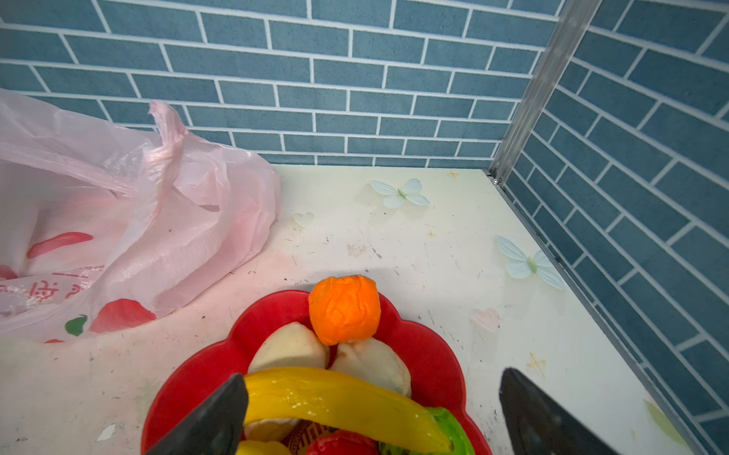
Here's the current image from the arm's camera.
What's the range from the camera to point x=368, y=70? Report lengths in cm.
44.3 cm

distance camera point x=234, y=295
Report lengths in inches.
12.3 in

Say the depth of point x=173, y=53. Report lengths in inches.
15.4 in

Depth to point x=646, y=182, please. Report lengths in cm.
34.7 cm

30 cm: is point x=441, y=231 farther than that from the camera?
Yes

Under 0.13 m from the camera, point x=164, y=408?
No

